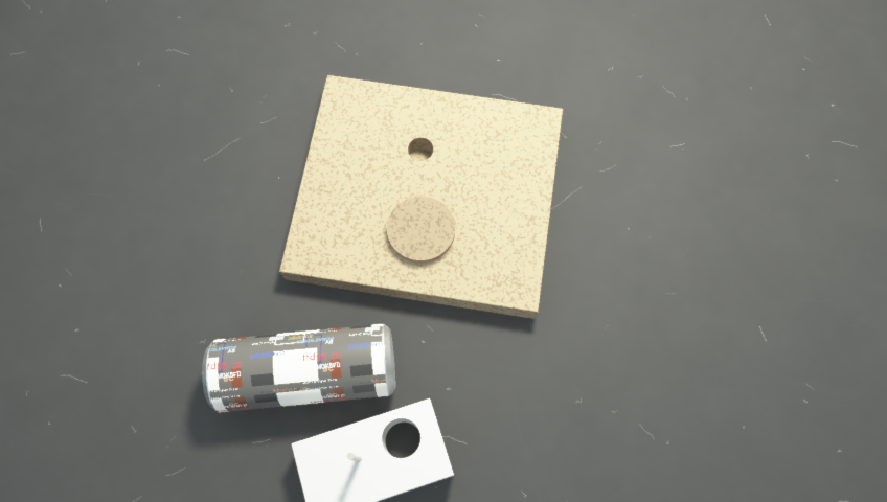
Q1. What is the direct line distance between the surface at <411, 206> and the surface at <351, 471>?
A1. Around 8.0 inches.

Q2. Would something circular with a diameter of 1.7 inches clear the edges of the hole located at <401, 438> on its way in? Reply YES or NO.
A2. NO.

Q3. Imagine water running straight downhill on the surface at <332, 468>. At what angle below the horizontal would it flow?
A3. Around 0 degrees.

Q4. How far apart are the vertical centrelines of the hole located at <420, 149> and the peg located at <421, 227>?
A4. Around 2.8 inches.

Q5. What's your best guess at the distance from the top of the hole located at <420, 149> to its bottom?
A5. Around 0.8 inches.

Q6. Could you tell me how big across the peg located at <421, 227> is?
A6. Around 2.1 inches.

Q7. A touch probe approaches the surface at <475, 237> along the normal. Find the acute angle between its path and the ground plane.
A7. Around 90 degrees.

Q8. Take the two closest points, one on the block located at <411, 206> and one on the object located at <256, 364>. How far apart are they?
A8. Around 1.2 inches.

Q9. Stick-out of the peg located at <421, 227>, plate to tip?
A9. Around 0.3 inches.

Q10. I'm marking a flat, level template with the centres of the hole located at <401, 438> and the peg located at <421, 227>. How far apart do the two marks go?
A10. Around 6.3 inches.

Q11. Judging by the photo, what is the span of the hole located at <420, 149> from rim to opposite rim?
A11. Around 0.8 inches.

